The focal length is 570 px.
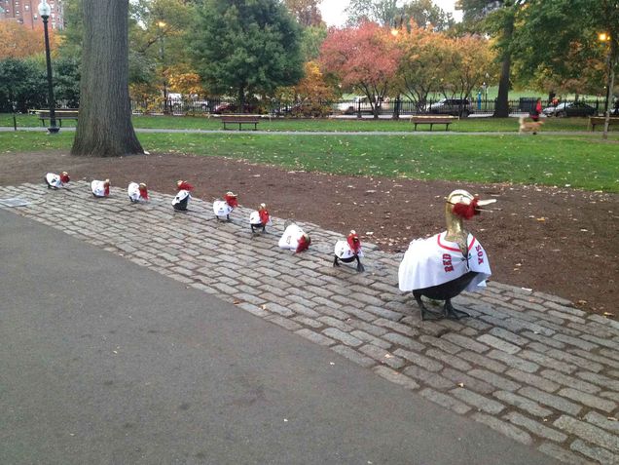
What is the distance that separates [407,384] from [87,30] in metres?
13.2

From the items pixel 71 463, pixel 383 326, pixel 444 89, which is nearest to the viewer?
pixel 71 463

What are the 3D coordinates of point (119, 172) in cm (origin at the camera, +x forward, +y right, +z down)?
(1227, -410, -130)

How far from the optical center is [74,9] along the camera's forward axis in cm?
3897

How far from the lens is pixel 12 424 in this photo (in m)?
3.38

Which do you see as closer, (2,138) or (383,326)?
(383,326)

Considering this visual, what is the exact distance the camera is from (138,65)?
35.1 meters

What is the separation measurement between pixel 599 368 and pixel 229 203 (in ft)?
17.3

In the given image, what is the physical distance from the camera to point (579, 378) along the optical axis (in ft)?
13.2

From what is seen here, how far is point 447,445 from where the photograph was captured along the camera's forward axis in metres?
3.26

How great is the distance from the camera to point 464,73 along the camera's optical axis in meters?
39.3

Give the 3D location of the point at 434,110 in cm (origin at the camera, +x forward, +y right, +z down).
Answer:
(4453, 977, -951)

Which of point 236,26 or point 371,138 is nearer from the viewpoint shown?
point 371,138

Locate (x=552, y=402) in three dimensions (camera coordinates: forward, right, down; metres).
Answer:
(3.71, 1.58, 1.10)

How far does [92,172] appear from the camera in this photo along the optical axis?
484 inches

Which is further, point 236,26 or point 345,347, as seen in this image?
point 236,26

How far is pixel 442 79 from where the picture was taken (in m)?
39.2

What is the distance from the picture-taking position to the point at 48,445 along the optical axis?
3.20 meters

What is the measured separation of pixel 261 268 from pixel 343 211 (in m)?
2.90

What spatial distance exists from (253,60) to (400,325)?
30.0 metres

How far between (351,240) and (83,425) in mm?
3274

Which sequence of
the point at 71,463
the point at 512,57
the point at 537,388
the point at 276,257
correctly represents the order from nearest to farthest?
the point at 71,463 < the point at 537,388 < the point at 276,257 < the point at 512,57

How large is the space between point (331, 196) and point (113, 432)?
23.1 ft
